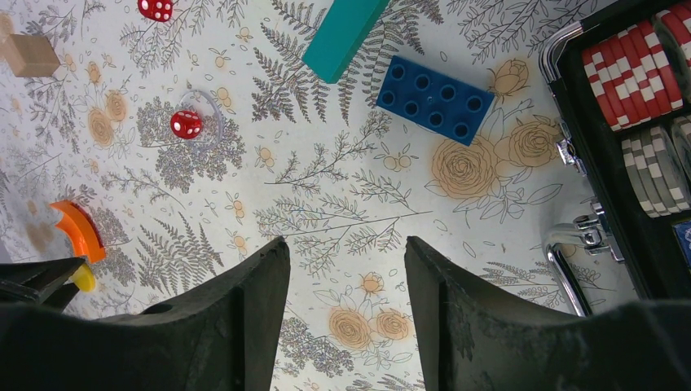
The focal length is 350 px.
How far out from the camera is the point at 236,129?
0.289 metres

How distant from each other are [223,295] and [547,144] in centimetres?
19.0

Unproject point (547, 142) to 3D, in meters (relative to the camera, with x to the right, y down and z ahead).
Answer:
(0.112, -0.032, 0.197)

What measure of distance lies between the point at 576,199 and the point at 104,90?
1.356 feet

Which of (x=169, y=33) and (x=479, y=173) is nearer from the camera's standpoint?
(x=479, y=173)

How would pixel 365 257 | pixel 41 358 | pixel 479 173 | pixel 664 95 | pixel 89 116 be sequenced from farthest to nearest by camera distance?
1. pixel 89 116
2. pixel 365 257
3. pixel 479 173
4. pixel 664 95
5. pixel 41 358

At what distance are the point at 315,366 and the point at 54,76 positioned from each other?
0.408 metres

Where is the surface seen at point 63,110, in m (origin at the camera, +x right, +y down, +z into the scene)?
(-0.315, -0.099, 0.385)

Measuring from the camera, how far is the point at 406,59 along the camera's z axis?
8.17 inches

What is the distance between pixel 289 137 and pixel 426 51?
11.7 cm

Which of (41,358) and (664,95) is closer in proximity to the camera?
(41,358)

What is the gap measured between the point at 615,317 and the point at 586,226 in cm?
16.5

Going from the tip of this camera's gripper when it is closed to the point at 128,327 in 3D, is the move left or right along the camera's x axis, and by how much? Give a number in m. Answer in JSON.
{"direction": "left", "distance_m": 0.026}

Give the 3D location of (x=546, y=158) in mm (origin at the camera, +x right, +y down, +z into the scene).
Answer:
(113, -23, 200)

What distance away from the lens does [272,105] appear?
267 mm

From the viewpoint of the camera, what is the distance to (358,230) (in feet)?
0.884

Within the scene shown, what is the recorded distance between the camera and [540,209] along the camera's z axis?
8.26 inches

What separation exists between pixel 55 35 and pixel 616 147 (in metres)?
0.480

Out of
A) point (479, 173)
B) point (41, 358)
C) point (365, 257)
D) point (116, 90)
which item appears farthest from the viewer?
point (116, 90)

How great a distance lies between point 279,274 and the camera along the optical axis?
12.8cm

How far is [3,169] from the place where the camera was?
489 millimetres

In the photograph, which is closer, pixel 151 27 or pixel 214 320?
pixel 214 320

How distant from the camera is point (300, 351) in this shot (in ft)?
1.119

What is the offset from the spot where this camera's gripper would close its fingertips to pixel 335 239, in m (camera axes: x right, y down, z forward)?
(-0.010, 0.014, 0.132)

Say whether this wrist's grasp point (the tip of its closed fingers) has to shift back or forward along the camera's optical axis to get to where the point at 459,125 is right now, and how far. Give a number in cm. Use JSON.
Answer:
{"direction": "forward", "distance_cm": 5.6}

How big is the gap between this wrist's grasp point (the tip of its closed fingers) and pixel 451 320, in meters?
0.072

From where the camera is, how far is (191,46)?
0.927 ft
